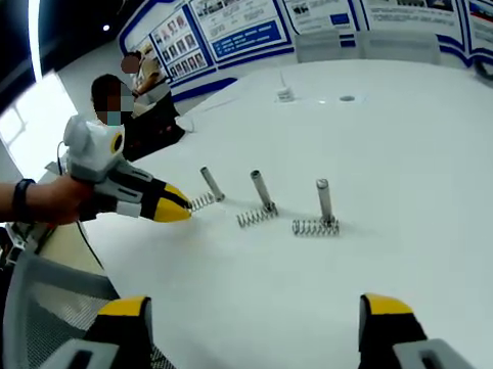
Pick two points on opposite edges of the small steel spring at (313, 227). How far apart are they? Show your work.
Physical size ≈ 5.1 cm
Opposite edges: (293, 227), (339, 227)
Size in the image = 339 - 293 = 46 px
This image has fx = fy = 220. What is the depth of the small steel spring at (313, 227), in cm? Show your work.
Distance from the camera = focal length · physical size / size in the image = 220 · 5.1 / 46 = 24.4 cm
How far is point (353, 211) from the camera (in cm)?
22.9
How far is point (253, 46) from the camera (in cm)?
209.6
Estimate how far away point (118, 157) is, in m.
0.245
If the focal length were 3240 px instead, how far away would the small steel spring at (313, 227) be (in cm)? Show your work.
Distance from the camera = focal length · physical size / size in the image = 3240 · 5.1 / 46 = 359.2 cm
